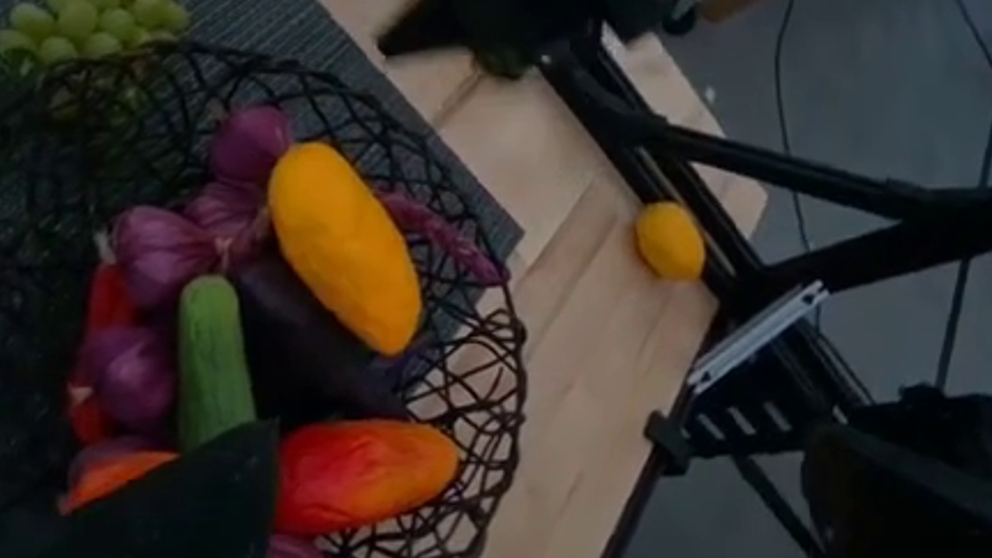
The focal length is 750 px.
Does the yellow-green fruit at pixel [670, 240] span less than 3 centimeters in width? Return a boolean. false
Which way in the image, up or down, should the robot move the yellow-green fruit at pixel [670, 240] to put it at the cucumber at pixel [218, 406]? down
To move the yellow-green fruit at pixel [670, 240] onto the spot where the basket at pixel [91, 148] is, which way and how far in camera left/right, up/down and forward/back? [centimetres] 37.5 to the left, 1.3 up and 29.5 back
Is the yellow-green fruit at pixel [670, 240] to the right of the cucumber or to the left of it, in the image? right
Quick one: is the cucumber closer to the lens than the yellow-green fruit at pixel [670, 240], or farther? closer
